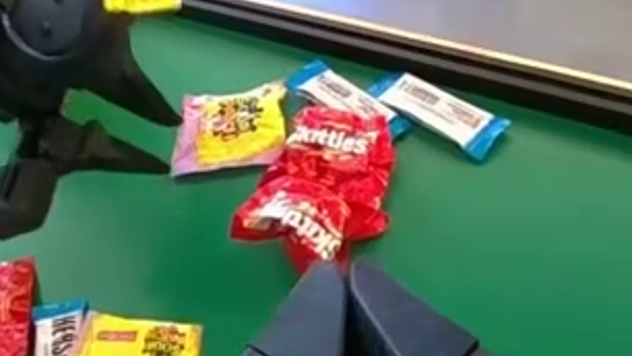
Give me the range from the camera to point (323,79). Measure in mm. 475 mm
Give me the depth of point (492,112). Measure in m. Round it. 0.44 m
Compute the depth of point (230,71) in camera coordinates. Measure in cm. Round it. 52 cm
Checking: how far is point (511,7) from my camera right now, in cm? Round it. 178 cm
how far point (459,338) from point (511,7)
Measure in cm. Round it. 184 cm
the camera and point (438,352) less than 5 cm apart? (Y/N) N
